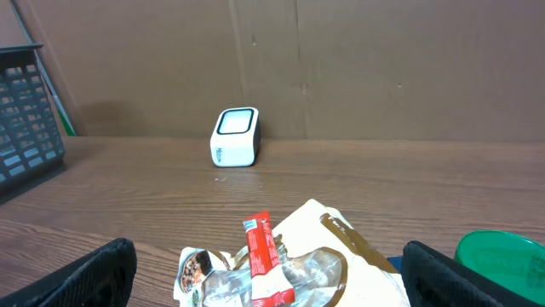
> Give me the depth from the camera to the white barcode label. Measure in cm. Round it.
32
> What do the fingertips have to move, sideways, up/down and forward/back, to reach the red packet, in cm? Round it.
right 0, then down 11, then forward 7
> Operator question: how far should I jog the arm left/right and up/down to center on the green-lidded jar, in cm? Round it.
right 17, then down 8
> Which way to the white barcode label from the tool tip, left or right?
left
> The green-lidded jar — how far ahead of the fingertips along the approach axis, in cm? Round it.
8
